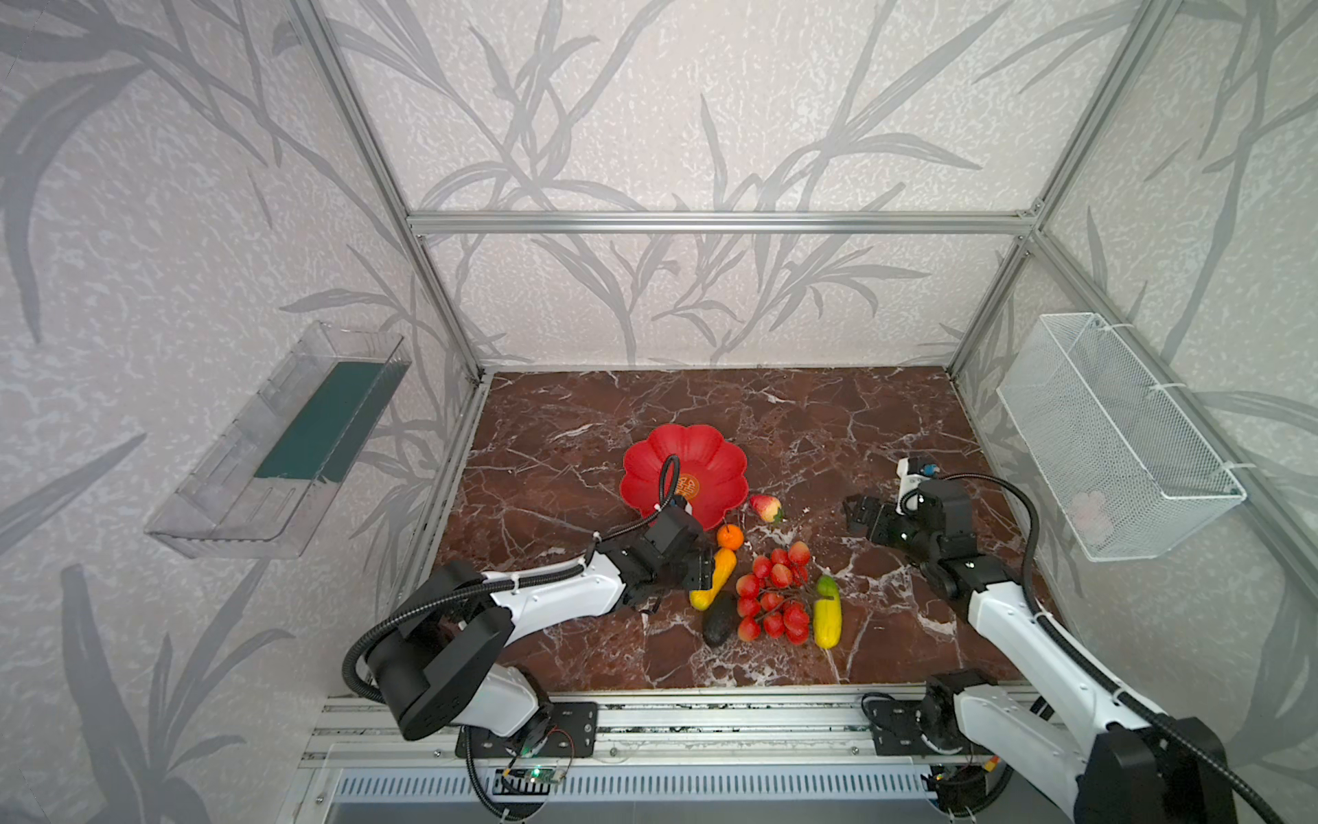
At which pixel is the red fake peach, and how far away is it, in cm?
(769, 508), 94.9 cm
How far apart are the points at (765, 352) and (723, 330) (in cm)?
12.5
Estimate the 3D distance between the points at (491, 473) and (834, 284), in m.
0.84
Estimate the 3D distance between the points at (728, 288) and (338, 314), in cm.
72.2
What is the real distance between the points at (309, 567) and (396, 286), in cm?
51.8
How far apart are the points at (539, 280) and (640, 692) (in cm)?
81.9
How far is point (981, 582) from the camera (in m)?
0.59
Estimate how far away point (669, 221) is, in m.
0.97
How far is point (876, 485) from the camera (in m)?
1.04
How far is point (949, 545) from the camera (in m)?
0.65
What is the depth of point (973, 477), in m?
1.05
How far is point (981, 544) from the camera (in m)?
0.95
